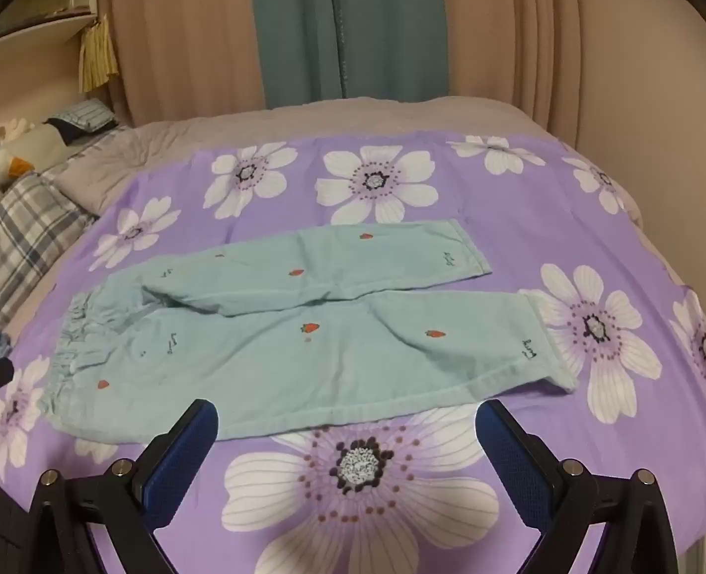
Can you tell how far the surface at (536, 267) is from the camera?
[A] 188.3 cm [B] 86.1 cm [C] 39.3 cm
Answer:
C
Can you tell how far the surface at (421, 185) is from the camera?
[A] 157.2 cm [B] 55.1 cm [C] 93.1 cm
Answer:
B
Can you tell how far the surface at (459, 259) is from the camera?
[A] 41.4 cm [B] 58.0 cm
Answer:
A
Can you tell how far the surface at (452, 458) is from the camera?
[A] 21.6 cm [B] 44.9 cm
Answer:
A
Can you tell how far the surface at (544, 190) is from the camera?
[A] 51.0 cm [B] 95.8 cm
Answer:
A
